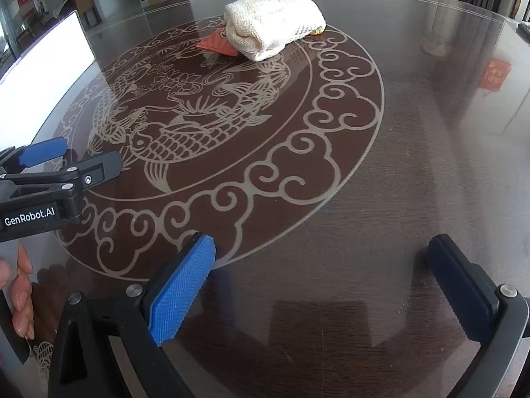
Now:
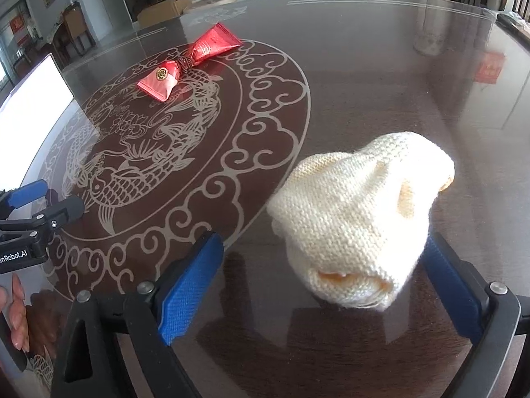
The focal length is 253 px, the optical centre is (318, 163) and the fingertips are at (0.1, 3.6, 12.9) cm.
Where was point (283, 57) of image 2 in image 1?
[342, 36]
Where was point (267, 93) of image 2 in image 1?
[336, 64]
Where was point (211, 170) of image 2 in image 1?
[294, 128]
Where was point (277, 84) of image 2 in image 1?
[344, 58]
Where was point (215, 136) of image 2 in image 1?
[292, 97]
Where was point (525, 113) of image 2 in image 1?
[525, 121]
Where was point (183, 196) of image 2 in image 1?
[265, 150]
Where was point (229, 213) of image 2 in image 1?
[323, 168]
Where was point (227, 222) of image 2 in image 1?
[323, 176]
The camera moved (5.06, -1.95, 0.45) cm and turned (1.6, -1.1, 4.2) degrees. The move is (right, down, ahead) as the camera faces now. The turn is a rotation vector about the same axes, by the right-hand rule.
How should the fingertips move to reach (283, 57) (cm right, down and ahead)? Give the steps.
Same point in image 1: (342, 36)
Lens distortion: significant, but it mostly cancels in the depth
Without the rotation = (342, 36) rotated by (-1.6, 1.1, -4.2) degrees = (338, 43)
Parallax in x = 338 - 283 = 55 px
Pixels from centre = 338 - 318 = 20 px
Depth = (focal length * move right - pixels from centre * move ahead) / parallax = (253 * 5.06 - 20 * 0.45) / 55 = (1280.18 - 9) / 55 = 1271.18 / 55 = 23.1 cm
Right of the camera: about -3.4 cm
Down from the camera: about -10.3 cm
Offset = (right, down, depth) - fingertips = (-3.4, -10.3, 23.1) - (0.1, 3.6, 12.9) = (-3.5, -13.9, 10.2) cm
Would the fingertips close on that exact spot? no
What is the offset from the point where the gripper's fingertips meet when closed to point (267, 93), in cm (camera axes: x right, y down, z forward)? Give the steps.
Same point in image 1: (336, 64)
Lens distortion: small
Without the rotation = (336, 64) rotated by (-1.6, 1.1, -4.2) degrees = (334, 71)
Parallax in x = 334 - 267 = 67 px
Pixels from centre = 334 - 318 = 16 px
Depth = (focal length * move right - pixels from centre * move ahead) / parallax = (253 * 5.06 - 16 * 0.45) / 67 = (1280.18 - 7.2) / 67 = 1272.98 / 67 = 19.0 cm
Right of the camera: about -4.0 cm
Down from the camera: about -5.5 cm
Offset = (right, down, depth) - fingertips = (-4.0, -5.5, 19.0) - (0.1, 3.6, 12.9) = (-4.1, -9.1, 6.1) cm
Would the fingertips close on that exact spot? no
